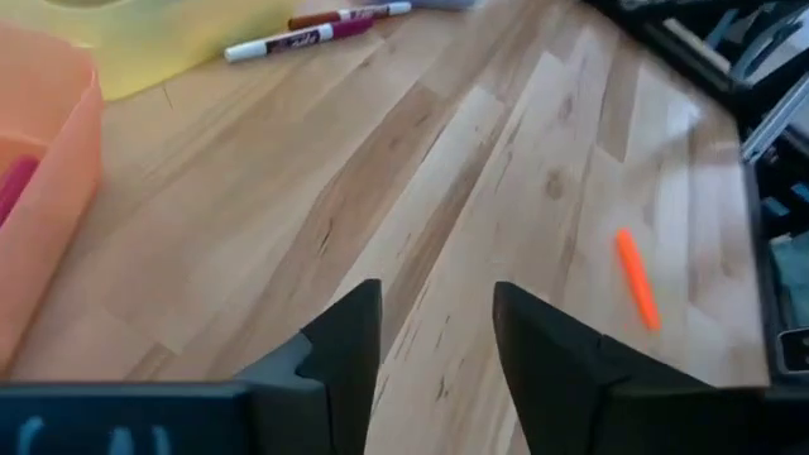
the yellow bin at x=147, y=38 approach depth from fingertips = 14.1 cm
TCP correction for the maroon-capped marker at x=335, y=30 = left: 6.9 cm; up: 9.5 cm
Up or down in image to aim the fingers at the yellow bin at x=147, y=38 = up
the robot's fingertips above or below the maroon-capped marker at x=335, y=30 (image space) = below
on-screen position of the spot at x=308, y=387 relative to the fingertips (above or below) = below
